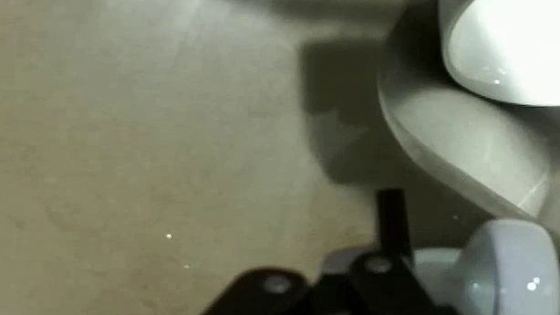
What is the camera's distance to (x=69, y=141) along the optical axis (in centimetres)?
18.8

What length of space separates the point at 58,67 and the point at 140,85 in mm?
20

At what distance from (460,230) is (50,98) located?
0.12 meters

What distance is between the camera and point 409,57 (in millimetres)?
286

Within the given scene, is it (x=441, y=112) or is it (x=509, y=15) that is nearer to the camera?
(x=509, y=15)

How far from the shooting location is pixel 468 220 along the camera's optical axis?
0.19 m

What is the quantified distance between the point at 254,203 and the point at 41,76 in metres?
0.06

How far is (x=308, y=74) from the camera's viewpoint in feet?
0.56

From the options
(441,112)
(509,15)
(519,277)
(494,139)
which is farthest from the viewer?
(494,139)

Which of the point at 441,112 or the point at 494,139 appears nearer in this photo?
the point at 441,112

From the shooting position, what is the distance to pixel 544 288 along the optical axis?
12.7 centimetres

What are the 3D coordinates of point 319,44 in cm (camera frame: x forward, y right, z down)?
(16.8, 1.0, -2.8)

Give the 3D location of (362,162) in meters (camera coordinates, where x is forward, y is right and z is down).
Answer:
(0.182, 0.023, 0.001)

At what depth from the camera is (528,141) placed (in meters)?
0.33

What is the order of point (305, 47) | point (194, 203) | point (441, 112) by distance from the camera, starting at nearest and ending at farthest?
point (305, 47)
point (194, 203)
point (441, 112)

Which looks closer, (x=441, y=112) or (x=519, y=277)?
(x=519, y=277)

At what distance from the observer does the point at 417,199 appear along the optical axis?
18.6cm

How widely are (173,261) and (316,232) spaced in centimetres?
4.3

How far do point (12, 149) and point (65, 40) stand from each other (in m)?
0.04

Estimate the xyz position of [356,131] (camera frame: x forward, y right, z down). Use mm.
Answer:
(179, 21, -7)

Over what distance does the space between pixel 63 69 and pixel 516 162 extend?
0.23 metres

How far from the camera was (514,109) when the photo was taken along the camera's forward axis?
13.01 inches

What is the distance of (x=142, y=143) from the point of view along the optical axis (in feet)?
0.61
